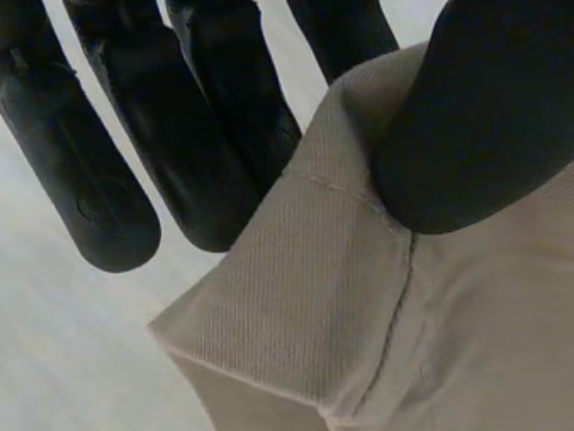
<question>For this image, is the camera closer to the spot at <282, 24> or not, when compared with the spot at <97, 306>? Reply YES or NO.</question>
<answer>NO.</answer>
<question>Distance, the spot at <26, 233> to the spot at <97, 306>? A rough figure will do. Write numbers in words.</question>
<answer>Eighty-seven millimetres.</answer>
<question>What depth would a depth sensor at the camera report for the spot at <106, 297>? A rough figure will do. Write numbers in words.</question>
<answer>Five hundred seventy-two millimetres.</answer>
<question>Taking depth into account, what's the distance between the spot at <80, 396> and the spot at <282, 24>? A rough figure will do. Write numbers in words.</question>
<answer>Three hundred ninety millimetres.</answer>
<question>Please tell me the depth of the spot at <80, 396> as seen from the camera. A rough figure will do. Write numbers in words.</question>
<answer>Five hundred fifty-two millimetres.</answer>
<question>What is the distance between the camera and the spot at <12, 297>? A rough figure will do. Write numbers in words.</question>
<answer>Five hundred fifty-seven millimetres.</answer>
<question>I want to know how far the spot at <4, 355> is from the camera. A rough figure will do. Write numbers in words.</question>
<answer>Five hundred forty-six millimetres.</answer>
